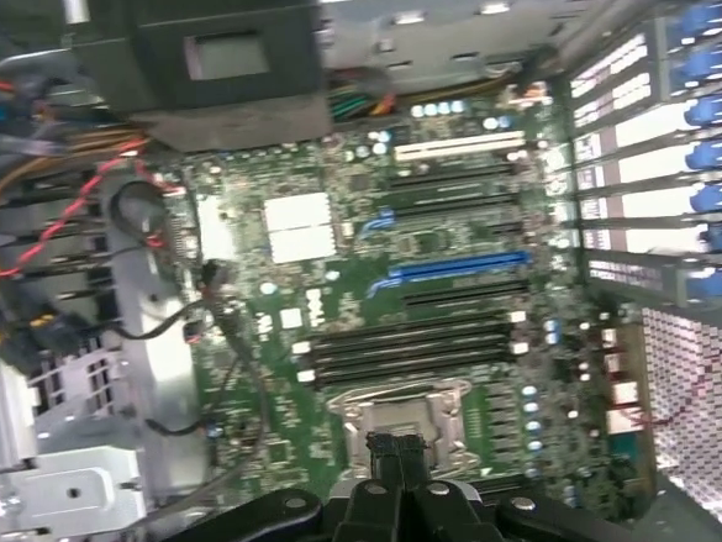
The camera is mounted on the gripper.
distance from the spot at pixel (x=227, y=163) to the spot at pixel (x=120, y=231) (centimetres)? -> around 8.4 cm
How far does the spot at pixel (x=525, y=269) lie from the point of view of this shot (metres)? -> around 0.345 m
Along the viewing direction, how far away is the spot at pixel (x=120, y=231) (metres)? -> around 0.327 m
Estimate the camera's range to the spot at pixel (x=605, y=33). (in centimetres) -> around 26.1 cm
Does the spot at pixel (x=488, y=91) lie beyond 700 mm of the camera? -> no
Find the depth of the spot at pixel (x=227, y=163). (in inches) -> around 13.3 in
